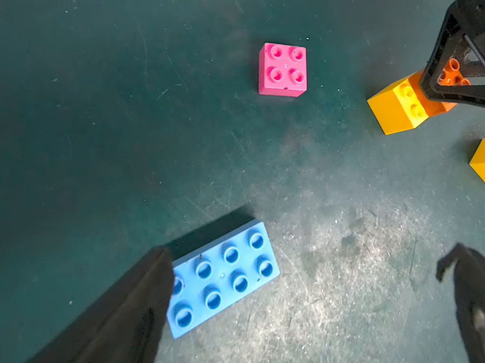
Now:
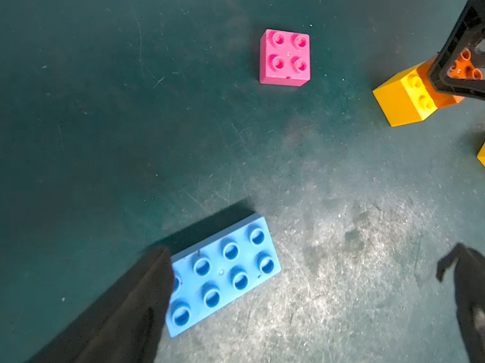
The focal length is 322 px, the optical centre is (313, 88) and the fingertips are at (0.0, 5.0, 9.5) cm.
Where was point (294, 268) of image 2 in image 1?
[292, 272]
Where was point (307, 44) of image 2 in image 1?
[303, 57]
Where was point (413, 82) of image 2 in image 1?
[405, 91]
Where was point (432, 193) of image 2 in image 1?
[426, 200]
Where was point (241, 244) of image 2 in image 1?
[241, 248]
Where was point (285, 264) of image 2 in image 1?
[284, 269]
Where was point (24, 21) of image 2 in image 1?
[36, 37]
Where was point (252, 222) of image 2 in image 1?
[252, 227]
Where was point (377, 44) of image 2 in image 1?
[371, 56]
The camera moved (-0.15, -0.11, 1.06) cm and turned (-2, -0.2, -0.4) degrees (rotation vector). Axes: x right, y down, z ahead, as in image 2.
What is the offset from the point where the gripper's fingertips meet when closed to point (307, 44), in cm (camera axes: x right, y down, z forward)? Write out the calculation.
In image 1: (303, 57)
Lens distortion: small
Without the rotation = (303, 57) rotated by (2, 0.2, 0.4) degrees = (304, 46)
Shift in x = 304 - 307 = -3 px, too small to triangulate
Depth ≈ 21.9 cm
Right of the camera ≈ -0.4 cm
Down from the camera ≈ -2.8 cm
From the fingertips = (right, down, depth) - fingertips = (-0.4, -2.8, 21.9) - (0.0, 5.0, 9.5) = (-0.4, -7.8, 12.4) cm
Between the fingers? no
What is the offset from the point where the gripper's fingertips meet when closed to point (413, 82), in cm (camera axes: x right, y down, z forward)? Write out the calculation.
In image 1: (405, 91)
Lens distortion: small
Without the rotation = (405, 91) rotated by (2, 0.2, 0.4) degrees = (406, 80)
Shift in x = 406 - 413 = -7 px, too small to triangulate
Depth ≈ 22.4 cm
Right of the camera = (x - centre x) · depth / focal length = (413 - 313) · 22.4 / 322 = 7.0 cm
Down from the camera = (y - centre y) · depth / focal length = (82 - 88) · 22.4 / 322 = -0.4 cm
From the fingertips = (right, down, depth) - fingertips = (7.0, -0.4, 22.4) - (0.0, 5.0, 9.5) = (7.0, -5.4, 12.9) cm
Between the fingers? no
